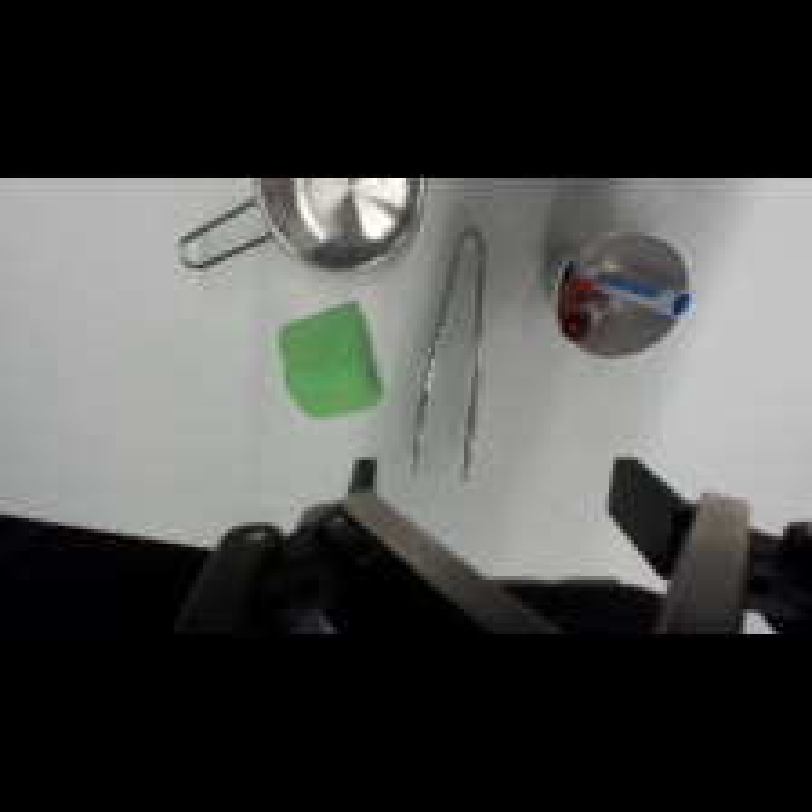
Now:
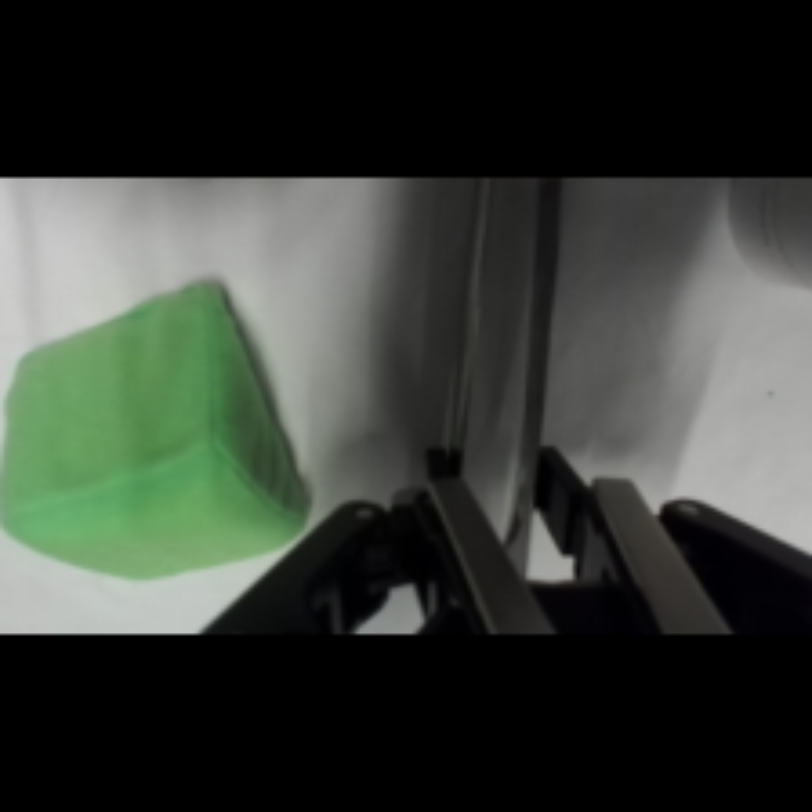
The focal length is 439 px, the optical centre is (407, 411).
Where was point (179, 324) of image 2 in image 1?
[344, 319]
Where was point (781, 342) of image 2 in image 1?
hidden
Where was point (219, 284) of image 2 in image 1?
[357, 304]
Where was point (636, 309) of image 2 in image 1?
[512, 323]
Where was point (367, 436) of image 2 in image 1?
[406, 366]
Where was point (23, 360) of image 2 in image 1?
[282, 328]
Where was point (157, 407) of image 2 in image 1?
[338, 347]
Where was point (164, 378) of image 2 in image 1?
[340, 337]
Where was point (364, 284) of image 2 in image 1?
[410, 307]
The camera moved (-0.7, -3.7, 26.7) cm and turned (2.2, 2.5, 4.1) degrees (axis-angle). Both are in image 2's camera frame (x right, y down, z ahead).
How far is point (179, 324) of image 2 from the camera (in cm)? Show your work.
In image 1: (344, 319)
Lens distortion: small
With the camera's turn undone = (344, 319) rotated by (-2.2, -2.5, -4.1) degrees = (319, 341)
Parallax in x = 319 - 179 = 140 px
Pixels from centre = 319 - 407 = -88 px
Depth = (focal length * move right - pixels from centre * move ahead) / parallax = (439 * (-0.7) - (-88) * 26.7) / 140 = (-307.3 - (-2349.6)) / 140 = 2042.3 / 140 = 14.6 cm
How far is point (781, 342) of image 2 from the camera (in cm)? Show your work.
In image 1: hidden, so can't triangulate
Depth ≈ 16.3 cm
